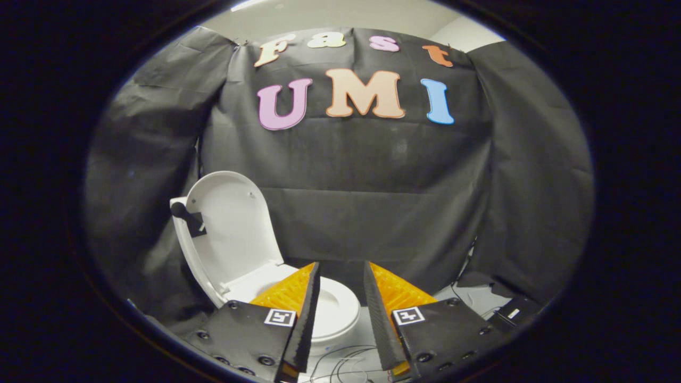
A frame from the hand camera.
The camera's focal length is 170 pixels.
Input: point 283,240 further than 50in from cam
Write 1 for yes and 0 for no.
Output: 0
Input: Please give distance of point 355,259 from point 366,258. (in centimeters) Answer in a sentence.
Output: The distance from point 355,259 to point 366,258 is 6cm.
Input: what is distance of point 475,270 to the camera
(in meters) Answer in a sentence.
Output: From where the picture was taken, point 475,270 is about 0.76m away.
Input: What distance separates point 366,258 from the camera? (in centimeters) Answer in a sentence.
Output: The depth of point 366,258 is 83cm.
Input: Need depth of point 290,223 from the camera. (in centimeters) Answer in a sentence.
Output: From where the picture was taken, point 290,223 is about 81cm away.
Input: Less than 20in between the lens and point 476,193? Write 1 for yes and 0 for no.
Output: 0
